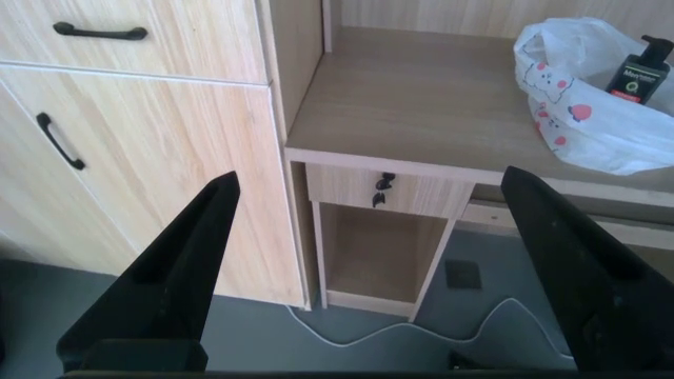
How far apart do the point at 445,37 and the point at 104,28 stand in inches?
26.86

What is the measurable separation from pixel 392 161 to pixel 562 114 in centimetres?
27.4

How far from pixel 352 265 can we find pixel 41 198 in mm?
810

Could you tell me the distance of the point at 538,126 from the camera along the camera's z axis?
23.58 inches

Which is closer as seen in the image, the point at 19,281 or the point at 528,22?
the point at 528,22

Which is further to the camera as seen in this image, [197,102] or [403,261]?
[403,261]

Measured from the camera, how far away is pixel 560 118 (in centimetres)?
53.9

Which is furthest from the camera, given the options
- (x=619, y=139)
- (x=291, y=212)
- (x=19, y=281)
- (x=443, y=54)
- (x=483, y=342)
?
(x=19, y=281)

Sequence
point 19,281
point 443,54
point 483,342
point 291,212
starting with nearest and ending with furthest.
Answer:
point 291,212, point 443,54, point 483,342, point 19,281

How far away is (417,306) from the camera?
971 mm

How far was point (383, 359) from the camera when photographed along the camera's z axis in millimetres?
1012

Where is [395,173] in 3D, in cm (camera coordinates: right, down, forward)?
(9.5, -3.9, 56.0)

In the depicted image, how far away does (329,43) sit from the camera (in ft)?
2.45

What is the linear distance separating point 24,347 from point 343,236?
1.02 meters

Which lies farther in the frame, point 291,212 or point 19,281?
point 19,281

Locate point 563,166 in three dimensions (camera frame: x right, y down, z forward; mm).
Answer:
(359, -48, 544)

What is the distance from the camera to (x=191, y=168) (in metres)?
0.63

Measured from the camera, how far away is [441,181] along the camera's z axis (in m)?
0.58

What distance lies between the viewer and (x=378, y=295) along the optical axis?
1010 millimetres

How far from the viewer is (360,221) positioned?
115.2 cm

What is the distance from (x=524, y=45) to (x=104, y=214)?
3.083 feet

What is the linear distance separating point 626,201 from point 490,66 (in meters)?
0.36

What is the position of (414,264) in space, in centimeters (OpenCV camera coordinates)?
(23.7, 20.8, 106.2)
